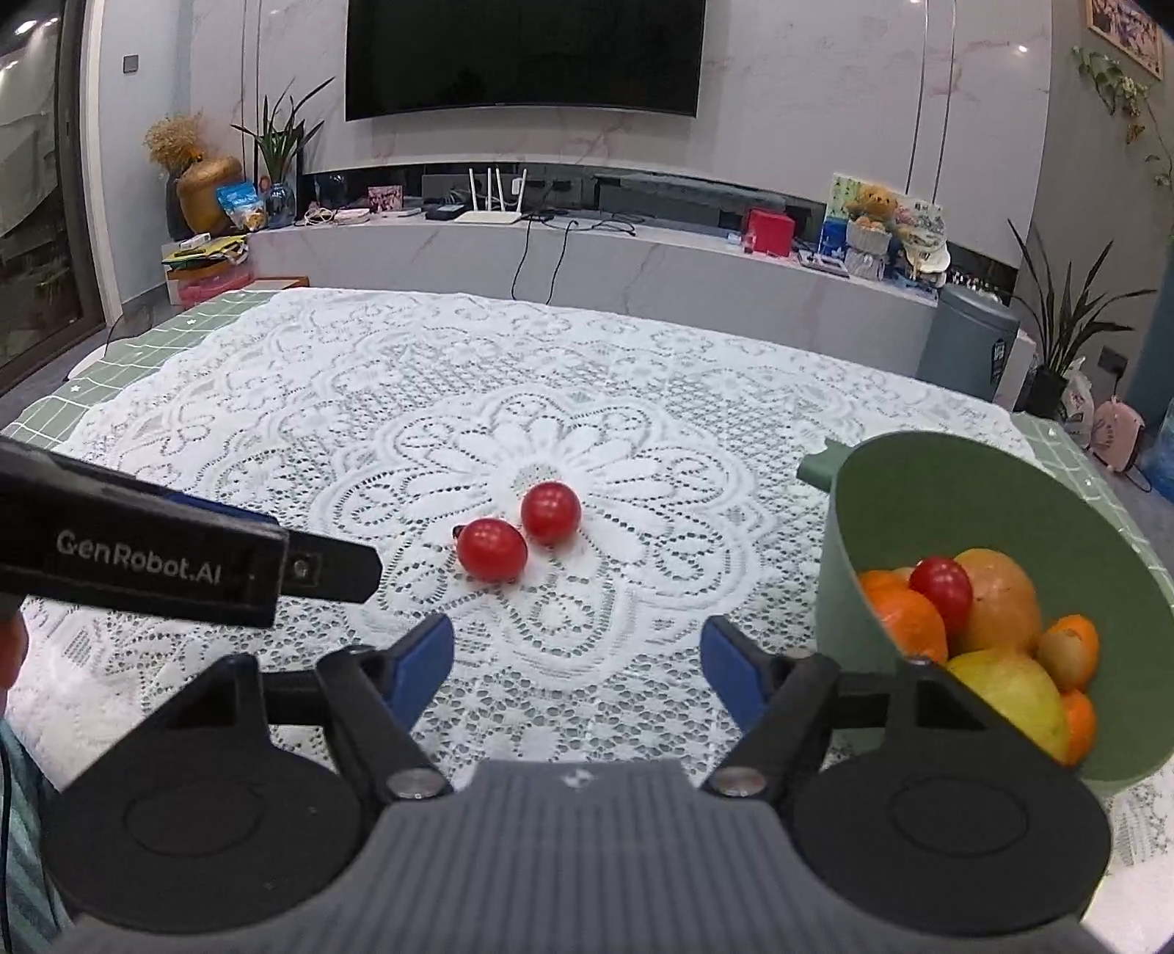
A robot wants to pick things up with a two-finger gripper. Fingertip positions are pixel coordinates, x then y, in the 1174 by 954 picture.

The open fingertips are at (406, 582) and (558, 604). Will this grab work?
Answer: No

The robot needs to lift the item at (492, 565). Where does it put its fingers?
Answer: [[450, 547], [542, 579]]

